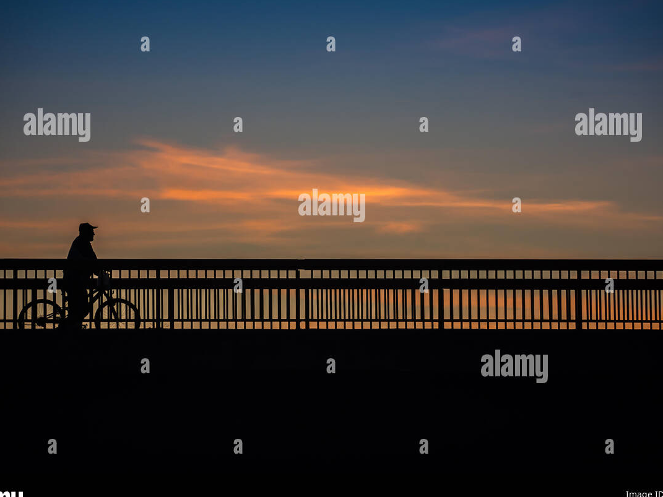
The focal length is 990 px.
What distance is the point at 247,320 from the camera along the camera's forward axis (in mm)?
19538

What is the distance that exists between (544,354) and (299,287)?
4.94 m

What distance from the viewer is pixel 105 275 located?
20636mm

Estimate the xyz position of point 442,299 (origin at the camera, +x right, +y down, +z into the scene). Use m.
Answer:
(2.15, 0.98, 19.27)

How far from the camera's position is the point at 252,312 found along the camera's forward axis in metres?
19.5

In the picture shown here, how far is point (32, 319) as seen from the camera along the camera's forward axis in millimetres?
20962

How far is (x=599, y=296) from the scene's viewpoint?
19.3 meters

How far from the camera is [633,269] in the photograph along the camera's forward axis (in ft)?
65.4

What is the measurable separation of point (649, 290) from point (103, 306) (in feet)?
36.9

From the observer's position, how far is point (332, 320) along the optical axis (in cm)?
1955

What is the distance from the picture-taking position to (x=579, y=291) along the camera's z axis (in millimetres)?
19200

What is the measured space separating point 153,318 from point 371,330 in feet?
14.7

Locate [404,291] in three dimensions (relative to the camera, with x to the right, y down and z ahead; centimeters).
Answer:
(143, 84, 1947)

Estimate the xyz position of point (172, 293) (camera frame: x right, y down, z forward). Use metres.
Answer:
(-3.16, 0.88, 19.73)

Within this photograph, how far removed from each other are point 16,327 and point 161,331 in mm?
3303

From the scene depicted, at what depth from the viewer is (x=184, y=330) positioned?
19228mm

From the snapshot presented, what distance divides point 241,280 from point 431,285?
147 inches
